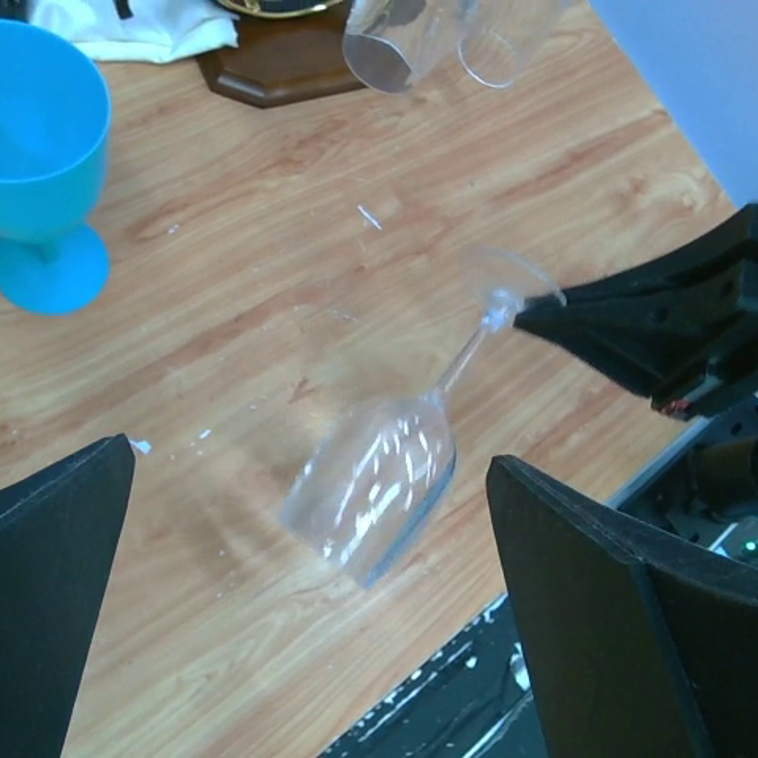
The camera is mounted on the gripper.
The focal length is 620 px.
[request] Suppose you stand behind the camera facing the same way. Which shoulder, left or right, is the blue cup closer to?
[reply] left
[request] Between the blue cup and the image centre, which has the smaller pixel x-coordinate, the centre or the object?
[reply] the object
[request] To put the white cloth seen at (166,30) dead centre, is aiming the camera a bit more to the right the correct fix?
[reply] no
